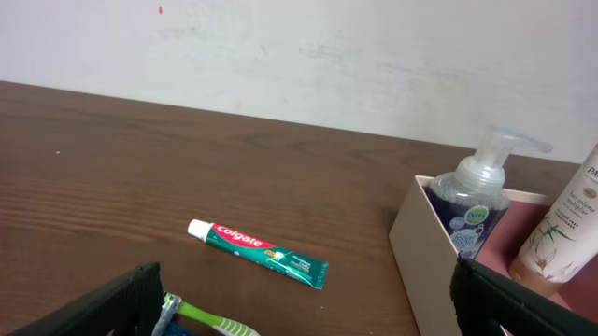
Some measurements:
(1) Would moving the bottle at pixel x=468, y=199 rightward in the camera view bring it horizontally closer to the tube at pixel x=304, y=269? Answer in JSON.
Solution: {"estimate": "no"}
(2) To nest the tube onto the bottle at pixel x=468, y=199, which horizontal direction must the tube move as the camera sees it: left or right? Answer in JSON.
Solution: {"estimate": "right"}
